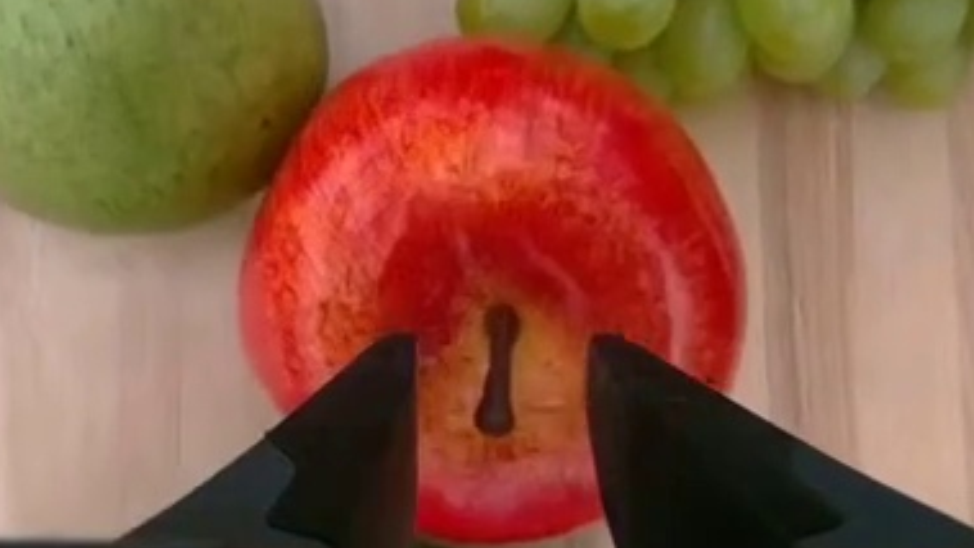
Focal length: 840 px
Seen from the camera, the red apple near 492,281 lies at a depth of 11.0 centimetres.
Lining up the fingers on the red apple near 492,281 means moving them 0.1 centimetres to the left and 1.2 centimetres up.
